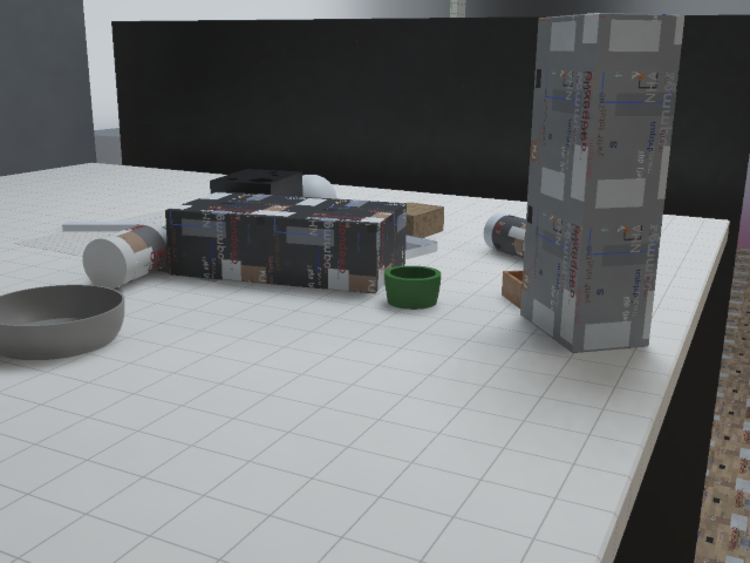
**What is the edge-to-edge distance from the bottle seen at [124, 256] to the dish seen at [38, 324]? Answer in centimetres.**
7.5

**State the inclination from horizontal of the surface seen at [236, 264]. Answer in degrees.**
90

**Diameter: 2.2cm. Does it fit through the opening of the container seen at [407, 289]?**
Yes.

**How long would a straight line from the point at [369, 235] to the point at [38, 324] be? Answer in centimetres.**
28.9

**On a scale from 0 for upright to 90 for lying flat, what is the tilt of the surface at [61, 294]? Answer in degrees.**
5

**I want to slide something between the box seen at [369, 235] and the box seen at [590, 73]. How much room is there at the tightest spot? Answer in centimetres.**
13.6

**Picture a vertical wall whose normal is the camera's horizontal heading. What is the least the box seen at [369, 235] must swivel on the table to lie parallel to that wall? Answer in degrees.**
16

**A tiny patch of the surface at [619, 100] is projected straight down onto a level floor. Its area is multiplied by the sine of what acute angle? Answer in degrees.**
0

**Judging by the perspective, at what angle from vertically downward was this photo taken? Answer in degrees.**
74

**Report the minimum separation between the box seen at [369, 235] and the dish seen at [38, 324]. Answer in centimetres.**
13.8

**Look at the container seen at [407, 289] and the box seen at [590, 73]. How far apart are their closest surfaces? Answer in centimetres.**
7.2

